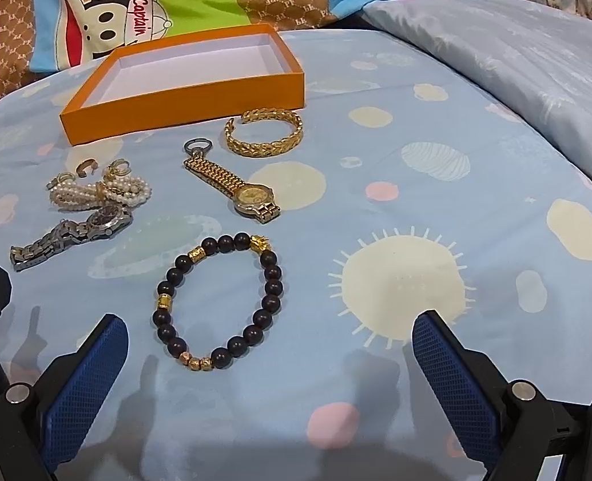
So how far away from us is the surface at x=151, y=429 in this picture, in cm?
The surface at x=151, y=429 sits about 11.4 cm away.
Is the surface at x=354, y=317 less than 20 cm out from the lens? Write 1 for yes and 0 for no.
1
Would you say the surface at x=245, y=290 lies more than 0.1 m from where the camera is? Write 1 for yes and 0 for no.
1
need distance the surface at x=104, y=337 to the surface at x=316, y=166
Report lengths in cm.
Estimated: 16.5 cm.
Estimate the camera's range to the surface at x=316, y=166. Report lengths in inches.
The camera is 8.7 in from the surface at x=316, y=166.
